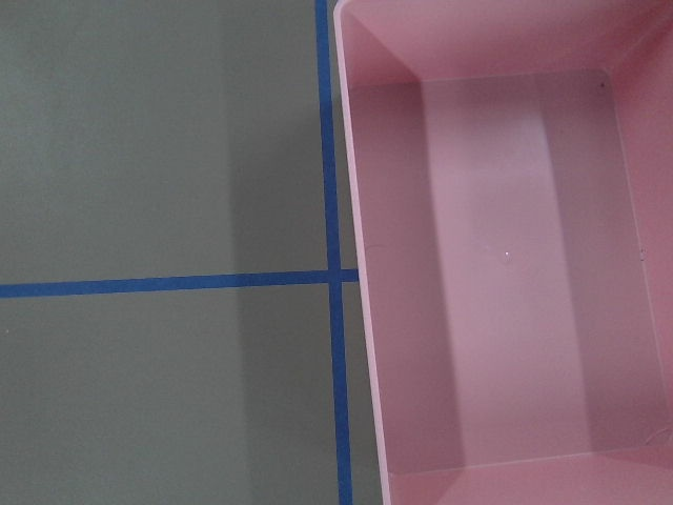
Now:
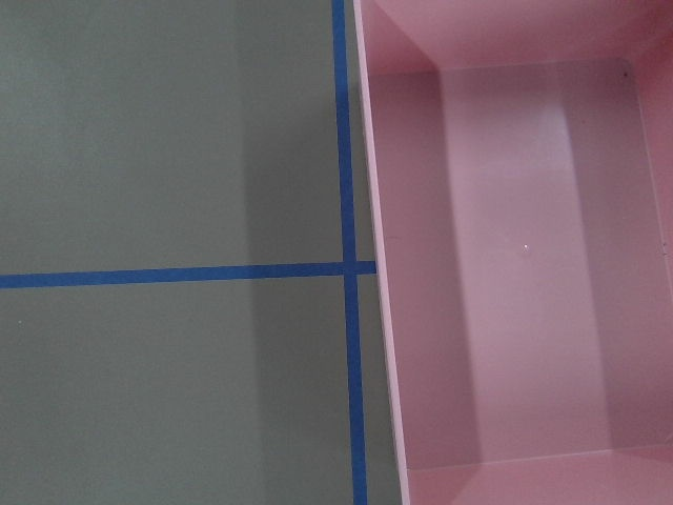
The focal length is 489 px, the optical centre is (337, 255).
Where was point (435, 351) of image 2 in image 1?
[419, 357]
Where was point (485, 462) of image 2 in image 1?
[468, 466]
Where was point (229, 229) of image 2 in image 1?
[215, 239]
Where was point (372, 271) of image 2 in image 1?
[355, 279]
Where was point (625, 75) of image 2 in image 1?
[602, 85]
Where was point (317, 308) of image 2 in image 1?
[302, 316]
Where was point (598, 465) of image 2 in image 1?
[579, 468]
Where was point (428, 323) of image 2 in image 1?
[412, 329]
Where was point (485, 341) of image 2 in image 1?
[467, 347]
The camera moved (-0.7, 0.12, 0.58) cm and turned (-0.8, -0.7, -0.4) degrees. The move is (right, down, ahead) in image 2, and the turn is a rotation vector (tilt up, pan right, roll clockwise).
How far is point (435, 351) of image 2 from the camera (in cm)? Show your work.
In image 1: (419, 357)
Lens distortion: small
With the camera's turn undone = (419, 357) rotated by (0.8, 0.7, 0.4) degrees = (424, 351)
Parallax in x = 424 - 435 = -11 px
Pixels from centre = 424 - 337 = 87 px
Depth = (focal length × move right - pixels from centre × move ahead) / parallax = (489 × (-0.7) - 87 × 0.58) / (-11) = (-342.3 - 50.46) / (-11) = -392.76 / (-11) = 35.7 cm
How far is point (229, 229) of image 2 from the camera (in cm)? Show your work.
In image 1: (215, 239)
Lens distortion: small
With the camera's turn undone = (215, 239) rotated by (0.8, 0.7, 0.4) degrees = (221, 231)
Parallax in x = 221 - 229 = -8 px, too small to triangulate
Depth by eye ≈ 37.0 cm
